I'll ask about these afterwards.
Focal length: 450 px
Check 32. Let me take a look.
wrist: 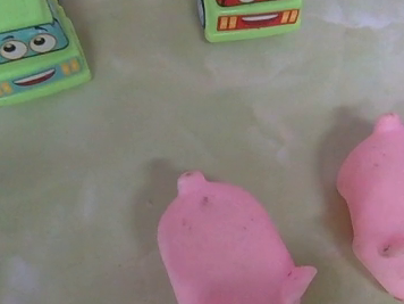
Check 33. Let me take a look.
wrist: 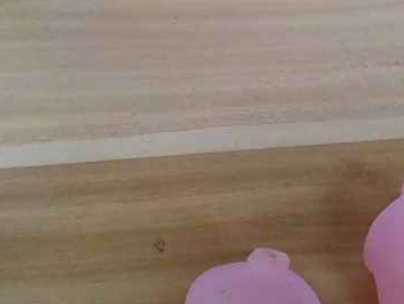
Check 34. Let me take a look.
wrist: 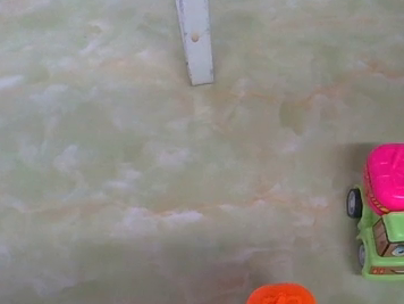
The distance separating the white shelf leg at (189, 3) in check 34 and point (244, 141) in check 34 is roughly 6.7 centimeters.
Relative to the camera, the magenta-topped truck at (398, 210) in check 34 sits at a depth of 16.5 centimeters.
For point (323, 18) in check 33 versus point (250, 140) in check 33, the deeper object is point (323, 18) in check 33.
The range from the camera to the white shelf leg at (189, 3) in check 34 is 18.8 centimeters.
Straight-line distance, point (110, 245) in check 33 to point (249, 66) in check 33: 8.2 centimeters.
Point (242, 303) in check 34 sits 17.9 centimeters from the camera.
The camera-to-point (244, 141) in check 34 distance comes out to 21.7 centimeters.
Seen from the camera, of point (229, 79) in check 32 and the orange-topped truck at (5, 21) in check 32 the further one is point (229, 79) in check 32.
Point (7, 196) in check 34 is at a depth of 20.9 centimeters.
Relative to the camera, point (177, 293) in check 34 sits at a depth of 18.2 centimeters.
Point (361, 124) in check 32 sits 13.8 centimeters from the camera.
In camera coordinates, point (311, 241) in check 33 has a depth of 12.3 centimeters.
